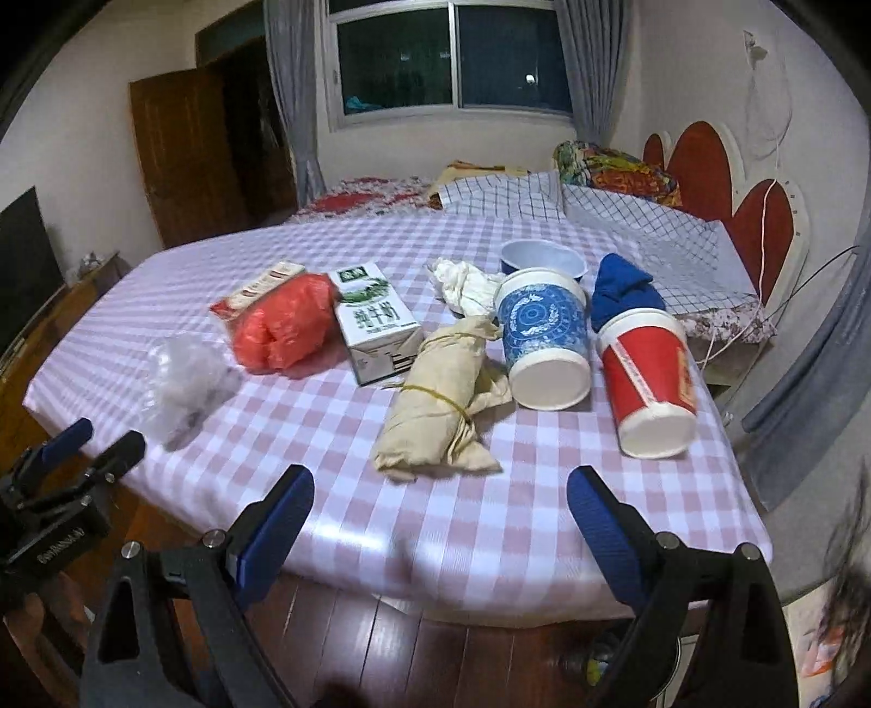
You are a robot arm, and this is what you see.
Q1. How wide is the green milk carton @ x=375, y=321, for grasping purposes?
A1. 5.3 centimetres.

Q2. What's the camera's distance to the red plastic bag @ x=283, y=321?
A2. 23.3 centimetres.

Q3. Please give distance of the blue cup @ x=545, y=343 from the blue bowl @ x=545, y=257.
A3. 16.7 centimetres.

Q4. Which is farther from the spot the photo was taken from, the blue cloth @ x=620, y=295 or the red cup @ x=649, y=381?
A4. The blue cloth.

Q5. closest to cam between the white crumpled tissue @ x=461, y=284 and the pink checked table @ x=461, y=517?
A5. The pink checked table.

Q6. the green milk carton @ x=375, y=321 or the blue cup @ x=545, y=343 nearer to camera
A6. The blue cup.

